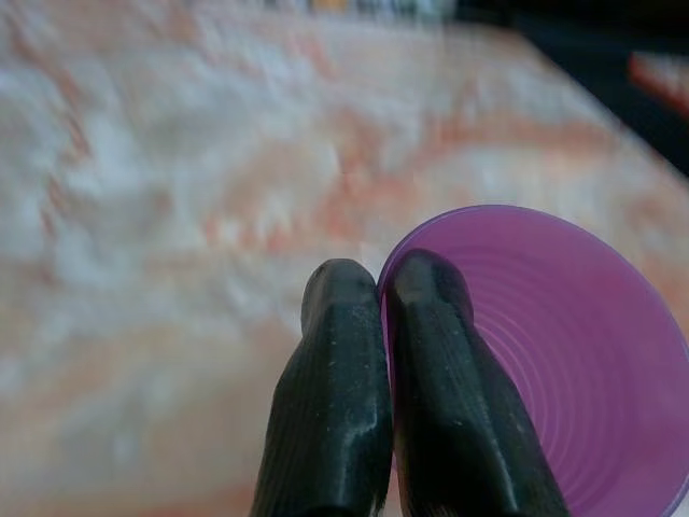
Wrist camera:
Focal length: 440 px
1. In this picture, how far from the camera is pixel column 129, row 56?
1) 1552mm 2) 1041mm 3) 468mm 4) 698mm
3
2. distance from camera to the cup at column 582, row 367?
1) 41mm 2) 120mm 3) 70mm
2
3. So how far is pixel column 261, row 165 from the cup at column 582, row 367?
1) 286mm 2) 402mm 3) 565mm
1
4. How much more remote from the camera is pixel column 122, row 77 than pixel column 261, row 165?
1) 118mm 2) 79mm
2
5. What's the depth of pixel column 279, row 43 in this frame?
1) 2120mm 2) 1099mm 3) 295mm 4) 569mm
4
